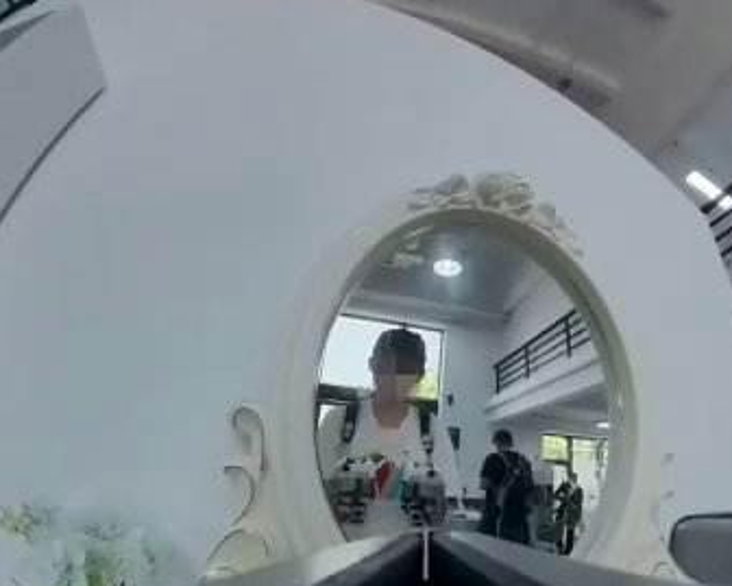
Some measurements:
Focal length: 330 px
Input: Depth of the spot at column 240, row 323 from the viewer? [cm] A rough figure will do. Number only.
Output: 40
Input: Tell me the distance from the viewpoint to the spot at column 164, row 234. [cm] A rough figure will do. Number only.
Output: 47
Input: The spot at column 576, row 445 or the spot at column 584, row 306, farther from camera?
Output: spot at column 584, row 306
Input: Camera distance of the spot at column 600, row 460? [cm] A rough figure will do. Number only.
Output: 36
